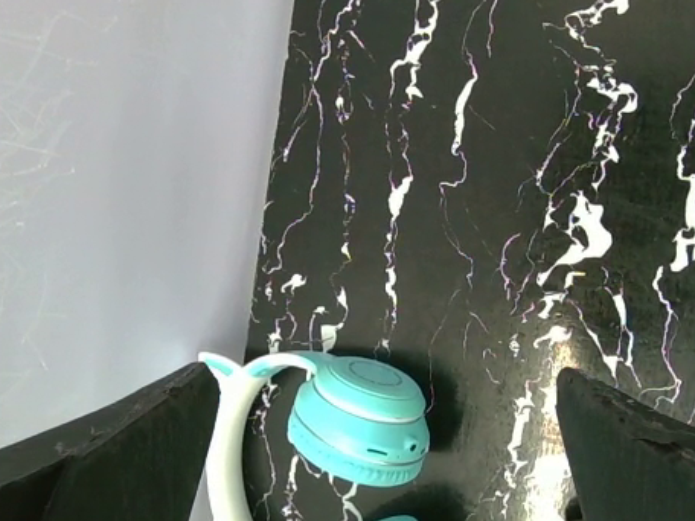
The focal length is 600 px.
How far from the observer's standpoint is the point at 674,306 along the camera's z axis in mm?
308

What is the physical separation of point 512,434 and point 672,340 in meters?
0.11

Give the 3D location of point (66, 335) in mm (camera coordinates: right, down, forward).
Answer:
(-169, 46, 369)

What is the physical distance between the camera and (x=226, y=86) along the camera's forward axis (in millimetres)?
446

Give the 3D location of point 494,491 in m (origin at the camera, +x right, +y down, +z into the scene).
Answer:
(0.091, 0.143, 0.352)

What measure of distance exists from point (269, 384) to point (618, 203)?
273 mm

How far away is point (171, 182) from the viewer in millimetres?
418

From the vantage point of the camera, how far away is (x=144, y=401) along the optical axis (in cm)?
11.5

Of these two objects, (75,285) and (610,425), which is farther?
(75,285)

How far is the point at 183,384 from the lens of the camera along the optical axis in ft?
0.42

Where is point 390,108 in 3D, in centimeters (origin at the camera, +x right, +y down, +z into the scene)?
(3.0, -10.2, 40.9)

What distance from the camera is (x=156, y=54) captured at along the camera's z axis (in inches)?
15.53

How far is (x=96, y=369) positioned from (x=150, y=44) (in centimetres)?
20.8

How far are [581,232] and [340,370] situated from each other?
0.16 metres

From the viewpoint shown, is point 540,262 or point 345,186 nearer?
point 540,262

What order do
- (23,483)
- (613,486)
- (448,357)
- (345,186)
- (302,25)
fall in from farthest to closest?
(302,25)
(345,186)
(448,357)
(613,486)
(23,483)

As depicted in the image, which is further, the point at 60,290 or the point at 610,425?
the point at 60,290

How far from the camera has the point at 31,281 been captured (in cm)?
34.8

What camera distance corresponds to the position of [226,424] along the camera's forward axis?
43.2cm

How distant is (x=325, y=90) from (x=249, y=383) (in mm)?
216

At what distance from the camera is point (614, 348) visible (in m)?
0.32

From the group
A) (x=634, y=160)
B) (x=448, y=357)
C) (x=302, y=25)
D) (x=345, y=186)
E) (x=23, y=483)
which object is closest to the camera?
(x=23, y=483)

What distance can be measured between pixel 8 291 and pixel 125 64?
0.15 meters
